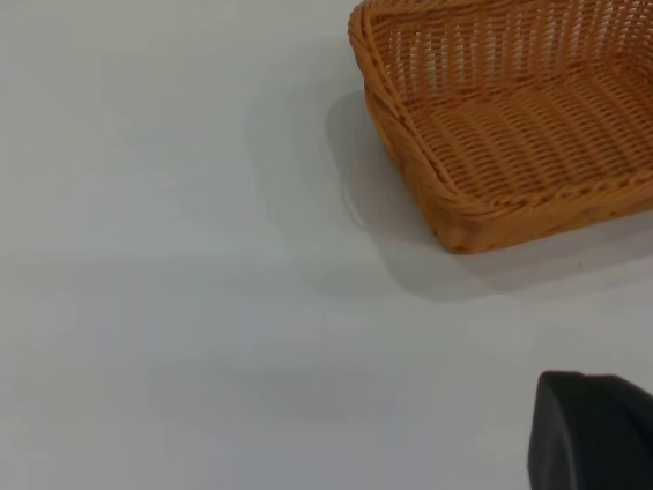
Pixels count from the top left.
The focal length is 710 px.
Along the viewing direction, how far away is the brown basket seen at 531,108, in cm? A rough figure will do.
55 centimetres
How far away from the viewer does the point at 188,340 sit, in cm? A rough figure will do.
42 centimetres
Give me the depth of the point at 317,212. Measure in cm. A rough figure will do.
49 centimetres
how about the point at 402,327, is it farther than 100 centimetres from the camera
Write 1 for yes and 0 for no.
0
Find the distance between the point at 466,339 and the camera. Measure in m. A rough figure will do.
0.44 metres
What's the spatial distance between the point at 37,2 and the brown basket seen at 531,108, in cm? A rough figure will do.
41 centimetres
